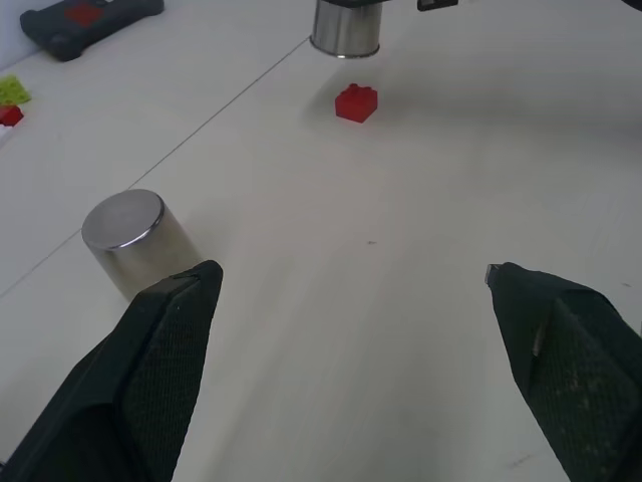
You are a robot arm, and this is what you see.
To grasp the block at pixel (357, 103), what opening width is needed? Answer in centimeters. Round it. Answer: Around 4 cm, I'd say.
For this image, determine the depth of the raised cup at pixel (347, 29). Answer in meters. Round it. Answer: I'd estimate 0.30 m.
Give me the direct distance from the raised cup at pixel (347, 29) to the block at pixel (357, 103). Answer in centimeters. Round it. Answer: It's about 7 cm.
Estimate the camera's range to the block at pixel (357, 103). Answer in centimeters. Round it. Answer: Roughly 36 cm.
